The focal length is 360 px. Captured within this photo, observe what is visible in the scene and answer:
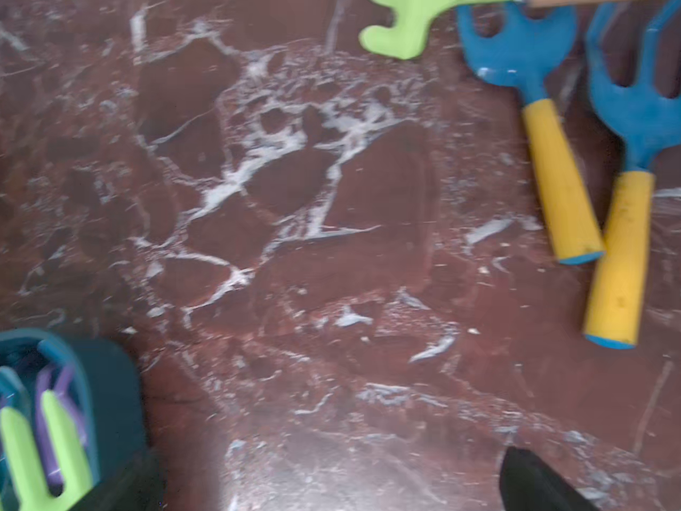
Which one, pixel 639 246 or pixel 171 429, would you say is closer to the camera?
pixel 639 246

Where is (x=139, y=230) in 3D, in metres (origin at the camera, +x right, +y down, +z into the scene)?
(-0.168, -0.020, 0.295)

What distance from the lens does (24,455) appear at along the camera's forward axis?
0.23 m

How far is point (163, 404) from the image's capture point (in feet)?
0.90

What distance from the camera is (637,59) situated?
0.26 m

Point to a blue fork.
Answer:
(518,58)

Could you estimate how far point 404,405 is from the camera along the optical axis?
0.25 metres

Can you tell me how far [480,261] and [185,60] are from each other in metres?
0.29

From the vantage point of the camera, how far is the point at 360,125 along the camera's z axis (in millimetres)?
280

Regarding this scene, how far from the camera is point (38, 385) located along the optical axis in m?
0.24

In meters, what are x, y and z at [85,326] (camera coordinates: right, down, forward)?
(-0.212, 0.055, 0.291)

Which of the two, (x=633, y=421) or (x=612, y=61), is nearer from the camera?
(x=633, y=421)

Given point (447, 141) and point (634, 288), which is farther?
point (447, 141)

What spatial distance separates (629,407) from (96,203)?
0.42 m

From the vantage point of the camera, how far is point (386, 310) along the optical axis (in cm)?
26.1

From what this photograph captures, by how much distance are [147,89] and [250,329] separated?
0.702 ft

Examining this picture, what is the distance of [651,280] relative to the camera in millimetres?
243

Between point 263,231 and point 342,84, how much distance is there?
125 mm
